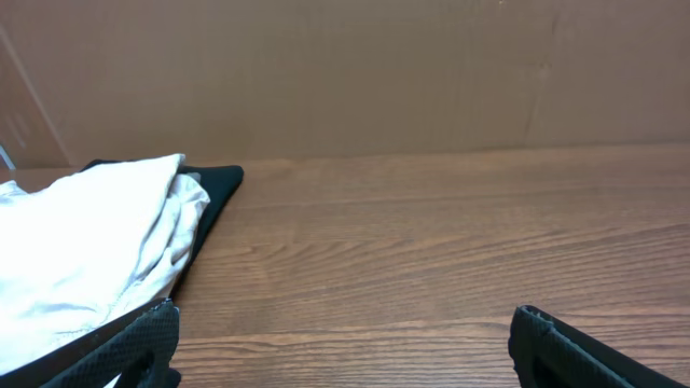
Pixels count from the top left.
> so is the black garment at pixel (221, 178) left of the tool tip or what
Yes.
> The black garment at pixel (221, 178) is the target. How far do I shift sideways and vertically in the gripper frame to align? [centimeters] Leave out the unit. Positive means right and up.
(-18.0, -12.7)
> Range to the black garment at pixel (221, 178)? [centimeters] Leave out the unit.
50.1
